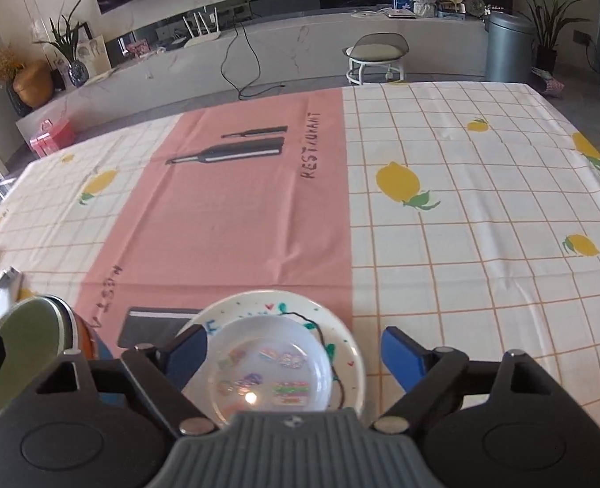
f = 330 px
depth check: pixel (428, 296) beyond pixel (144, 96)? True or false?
false
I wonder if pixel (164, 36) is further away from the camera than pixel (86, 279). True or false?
true
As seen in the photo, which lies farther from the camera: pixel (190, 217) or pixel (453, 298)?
pixel (190, 217)
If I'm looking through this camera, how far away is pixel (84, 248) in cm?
37.1cm
